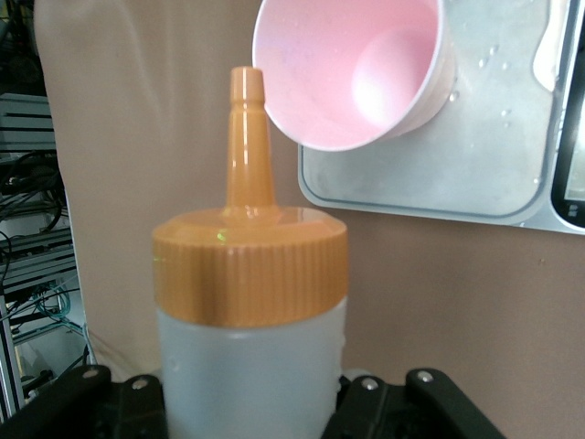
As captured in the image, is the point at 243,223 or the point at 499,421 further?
the point at 499,421

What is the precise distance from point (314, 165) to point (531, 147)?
123mm

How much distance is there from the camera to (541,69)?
16.6 cm

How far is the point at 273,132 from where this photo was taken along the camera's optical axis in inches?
11.75

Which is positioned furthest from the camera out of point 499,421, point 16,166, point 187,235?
point 16,166

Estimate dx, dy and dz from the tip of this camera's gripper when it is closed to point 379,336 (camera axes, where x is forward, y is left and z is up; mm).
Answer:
(116, -78, -32)

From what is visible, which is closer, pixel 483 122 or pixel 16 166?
pixel 483 122

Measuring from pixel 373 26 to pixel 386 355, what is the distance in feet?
0.76

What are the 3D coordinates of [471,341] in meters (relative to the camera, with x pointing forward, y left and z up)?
(0.242, -0.122, -0.083)

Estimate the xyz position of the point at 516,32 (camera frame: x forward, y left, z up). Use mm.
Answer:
(167, -106, 90)

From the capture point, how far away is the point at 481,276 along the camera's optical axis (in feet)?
0.76

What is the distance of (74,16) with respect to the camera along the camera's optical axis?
1.371 ft

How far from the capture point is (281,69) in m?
0.16

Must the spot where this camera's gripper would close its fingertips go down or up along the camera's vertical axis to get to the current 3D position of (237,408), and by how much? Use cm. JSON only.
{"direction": "up", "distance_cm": 1.7}

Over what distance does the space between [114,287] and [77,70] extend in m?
0.29

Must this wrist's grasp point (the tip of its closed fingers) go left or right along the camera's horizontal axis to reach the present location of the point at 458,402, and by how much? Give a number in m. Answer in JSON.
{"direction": "right", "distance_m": 0.053}

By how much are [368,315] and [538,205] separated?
149 millimetres

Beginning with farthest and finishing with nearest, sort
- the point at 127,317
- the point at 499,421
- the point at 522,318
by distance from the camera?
the point at 127,317 → the point at 499,421 → the point at 522,318

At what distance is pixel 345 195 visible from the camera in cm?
23.2

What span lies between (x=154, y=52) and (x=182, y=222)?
340 mm

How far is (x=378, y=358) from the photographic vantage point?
0.28 m

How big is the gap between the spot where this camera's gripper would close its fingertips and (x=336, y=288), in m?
0.07

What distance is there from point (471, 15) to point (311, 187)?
0.430 feet

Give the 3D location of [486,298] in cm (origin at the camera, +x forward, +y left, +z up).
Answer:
(23.1, -12.6, -5.1)

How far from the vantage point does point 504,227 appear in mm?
218

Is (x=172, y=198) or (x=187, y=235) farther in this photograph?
(x=172, y=198)

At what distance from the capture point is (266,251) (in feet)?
0.24
